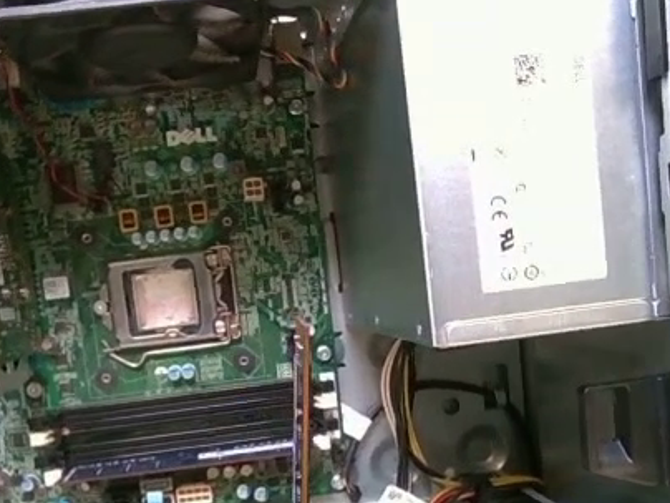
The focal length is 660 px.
Query: Is the width of the processor socket larger than 4 in?
Result: no
Query: The white paper label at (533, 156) is the goal: which vertical direction on screen gets the processor socket there?
Result: up
Query: would the processor socket travel farther from the camera or closer to it on its way to the white paper label?
Result: closer
Query: Judging by the photo, is the white paper label more to the left or more to the right than the processor socket?
Result: right
Query: is the white paper label less than 3 in across
Result: yes
